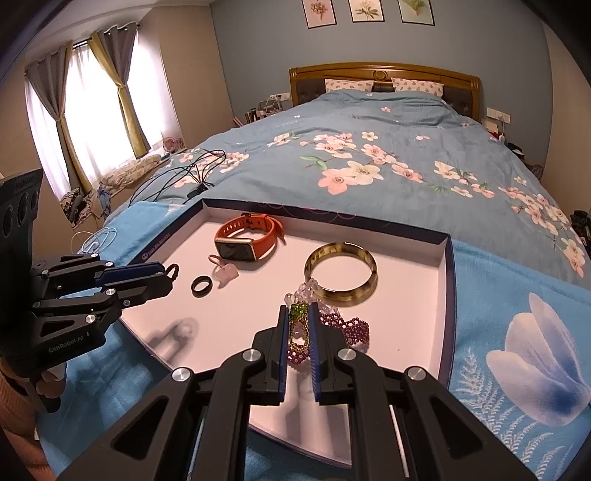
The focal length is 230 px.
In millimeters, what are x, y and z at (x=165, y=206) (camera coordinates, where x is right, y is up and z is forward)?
(-245, 93, 366)

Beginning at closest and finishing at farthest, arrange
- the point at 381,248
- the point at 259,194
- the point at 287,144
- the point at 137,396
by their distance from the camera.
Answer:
the point at 137,396, the point at 381,248, the point at 259,194, the point at 287,144

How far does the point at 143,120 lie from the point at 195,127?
647 millimetres

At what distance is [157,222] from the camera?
321 millimetres

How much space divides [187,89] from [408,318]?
107.76 inches

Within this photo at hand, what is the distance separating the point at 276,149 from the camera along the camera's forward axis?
597 millimetres

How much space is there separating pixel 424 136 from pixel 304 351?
1.025m

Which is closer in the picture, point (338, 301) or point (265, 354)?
point (265, 354)

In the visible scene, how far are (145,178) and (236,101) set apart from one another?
147.5 centimetres

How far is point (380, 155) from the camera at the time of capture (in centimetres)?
59.7

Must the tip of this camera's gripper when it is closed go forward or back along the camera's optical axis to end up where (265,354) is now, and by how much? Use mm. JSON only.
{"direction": "back", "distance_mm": 45}

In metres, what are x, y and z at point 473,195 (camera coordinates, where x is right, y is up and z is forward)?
(0.428, 0.148, 0.413)

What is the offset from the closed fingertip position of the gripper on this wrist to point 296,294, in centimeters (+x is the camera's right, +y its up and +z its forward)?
(-0.1, 0.7, 4.4)

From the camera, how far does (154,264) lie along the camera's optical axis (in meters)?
0.157

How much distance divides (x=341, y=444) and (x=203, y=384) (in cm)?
9.2

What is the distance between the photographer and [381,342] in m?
0.143

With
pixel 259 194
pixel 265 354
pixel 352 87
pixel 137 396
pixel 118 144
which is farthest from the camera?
pixel 118 144

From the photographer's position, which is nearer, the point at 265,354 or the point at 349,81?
the point at 265,354

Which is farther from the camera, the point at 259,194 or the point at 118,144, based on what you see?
the point at 118,144

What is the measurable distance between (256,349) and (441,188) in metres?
0.528

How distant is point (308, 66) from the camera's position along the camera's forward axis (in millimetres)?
1631

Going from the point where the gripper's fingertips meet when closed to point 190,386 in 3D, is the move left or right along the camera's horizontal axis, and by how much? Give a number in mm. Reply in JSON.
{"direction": "left", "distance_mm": 37}

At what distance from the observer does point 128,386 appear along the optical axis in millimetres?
131

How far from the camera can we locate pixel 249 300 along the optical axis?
18.7 cm

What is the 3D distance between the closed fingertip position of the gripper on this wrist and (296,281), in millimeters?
67

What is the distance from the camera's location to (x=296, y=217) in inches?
9.17

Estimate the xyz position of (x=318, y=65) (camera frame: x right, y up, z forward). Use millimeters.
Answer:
(204, 1812, 1585)
